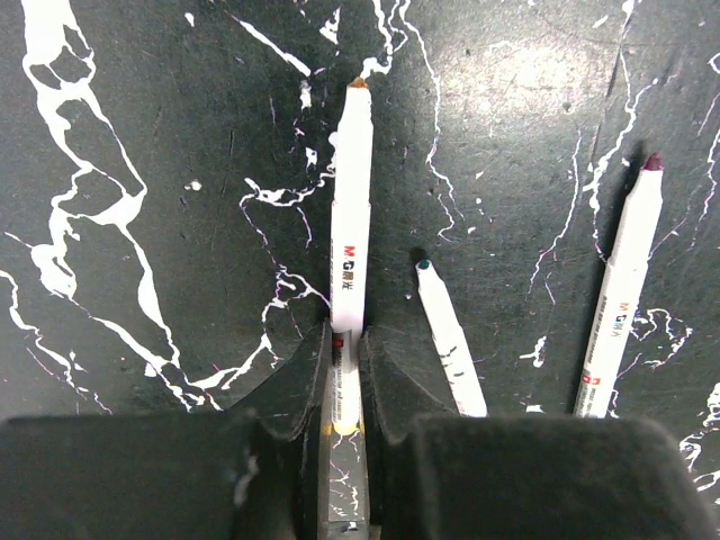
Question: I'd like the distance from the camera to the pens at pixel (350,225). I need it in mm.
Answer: 117mm from the camera.

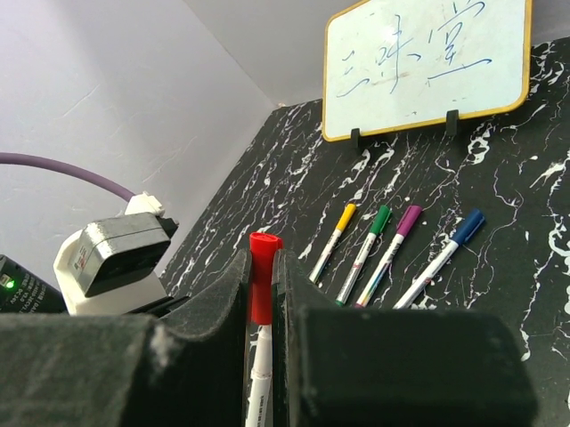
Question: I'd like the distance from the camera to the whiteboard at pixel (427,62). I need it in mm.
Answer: 455mm from the camera.

